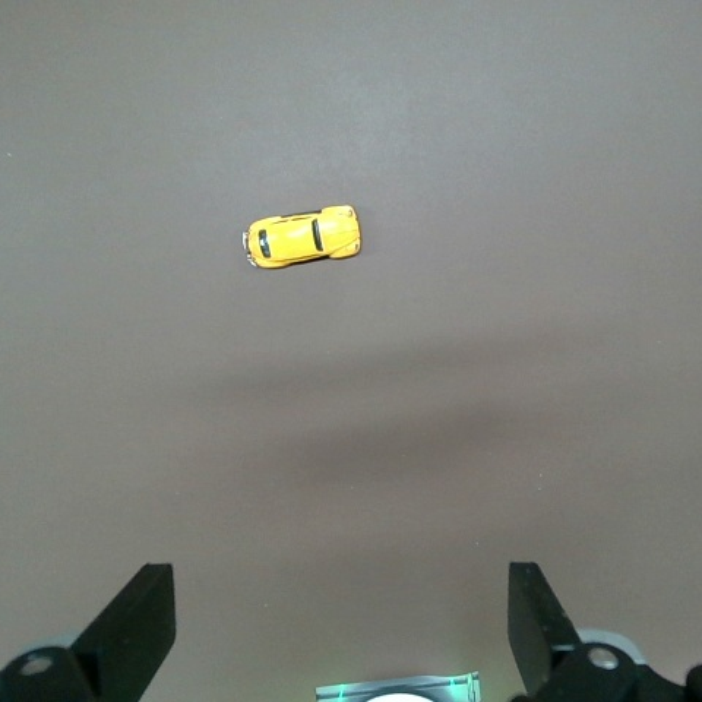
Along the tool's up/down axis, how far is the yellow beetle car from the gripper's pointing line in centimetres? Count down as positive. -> -13.6
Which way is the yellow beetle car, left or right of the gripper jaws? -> left
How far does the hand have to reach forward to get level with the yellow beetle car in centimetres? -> 36.6
